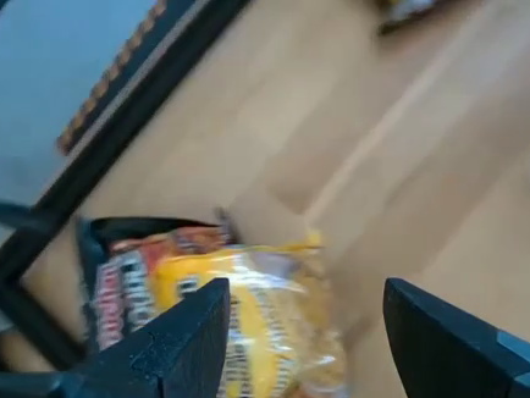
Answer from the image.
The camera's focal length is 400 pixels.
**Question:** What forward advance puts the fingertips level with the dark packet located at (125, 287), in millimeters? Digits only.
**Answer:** 140

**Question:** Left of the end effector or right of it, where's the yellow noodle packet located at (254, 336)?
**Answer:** left

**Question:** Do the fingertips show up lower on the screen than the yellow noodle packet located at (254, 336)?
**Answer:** no

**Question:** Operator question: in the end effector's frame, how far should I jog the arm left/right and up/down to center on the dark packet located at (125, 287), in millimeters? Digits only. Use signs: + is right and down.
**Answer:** (-108, 77)

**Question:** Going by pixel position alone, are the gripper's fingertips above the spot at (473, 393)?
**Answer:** yes

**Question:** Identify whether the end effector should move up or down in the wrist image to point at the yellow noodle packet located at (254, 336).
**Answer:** down

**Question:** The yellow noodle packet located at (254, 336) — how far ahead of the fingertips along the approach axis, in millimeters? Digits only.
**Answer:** 105

